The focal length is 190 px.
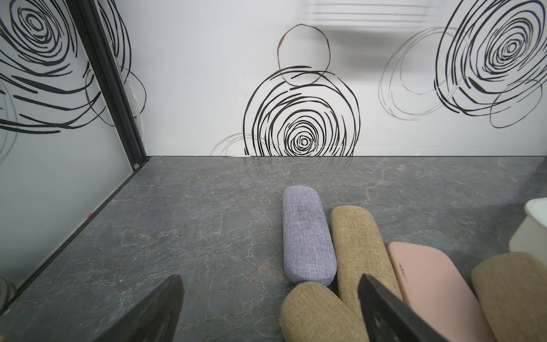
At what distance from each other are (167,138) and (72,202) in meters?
0.23

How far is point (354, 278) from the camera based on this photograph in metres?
0.20

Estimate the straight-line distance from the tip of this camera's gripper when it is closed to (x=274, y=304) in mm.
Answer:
141

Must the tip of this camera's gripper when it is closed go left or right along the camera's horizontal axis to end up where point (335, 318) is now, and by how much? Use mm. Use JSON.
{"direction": "right", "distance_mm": 54}

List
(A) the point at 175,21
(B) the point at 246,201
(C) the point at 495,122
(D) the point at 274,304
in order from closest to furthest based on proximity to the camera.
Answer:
1. (D) the point at 274,304
2. (B) the point at 246,201
3. (A) the point at 175,21
4. (C) the point at 495,122

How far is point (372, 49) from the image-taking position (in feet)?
1.43

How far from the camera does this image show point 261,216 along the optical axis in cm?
31.4

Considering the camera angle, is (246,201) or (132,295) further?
(246,201)

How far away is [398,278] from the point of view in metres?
0.20

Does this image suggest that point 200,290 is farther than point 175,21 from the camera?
No

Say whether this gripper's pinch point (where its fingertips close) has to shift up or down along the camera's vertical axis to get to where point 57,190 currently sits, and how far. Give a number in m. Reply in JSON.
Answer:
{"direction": "up", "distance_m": 0.024}

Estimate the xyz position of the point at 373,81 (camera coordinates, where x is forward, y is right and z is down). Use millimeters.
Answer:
(467, 247, -208)

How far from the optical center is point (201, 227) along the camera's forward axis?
0.29 meters

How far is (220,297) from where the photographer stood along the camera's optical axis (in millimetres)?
212

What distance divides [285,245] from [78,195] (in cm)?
38.4

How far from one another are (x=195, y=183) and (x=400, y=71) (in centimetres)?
53.0

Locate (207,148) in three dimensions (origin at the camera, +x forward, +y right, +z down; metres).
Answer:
(0.518, -0.174, -0.061)

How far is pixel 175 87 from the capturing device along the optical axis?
45.4cm

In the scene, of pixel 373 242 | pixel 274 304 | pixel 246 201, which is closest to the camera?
pixel 274 304

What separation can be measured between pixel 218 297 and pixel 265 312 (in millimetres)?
53

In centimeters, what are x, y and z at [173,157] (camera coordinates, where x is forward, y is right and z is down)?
(46.5, -24.0, -3.5)

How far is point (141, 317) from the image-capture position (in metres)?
0.07

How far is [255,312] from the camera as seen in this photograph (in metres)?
0.20

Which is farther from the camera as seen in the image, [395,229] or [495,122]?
[495,122]

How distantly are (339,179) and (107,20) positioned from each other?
1.857 feet

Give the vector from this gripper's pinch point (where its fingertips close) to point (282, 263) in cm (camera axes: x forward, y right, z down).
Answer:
(15.3, 1.4, 5.9)

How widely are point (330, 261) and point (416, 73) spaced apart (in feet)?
1.62
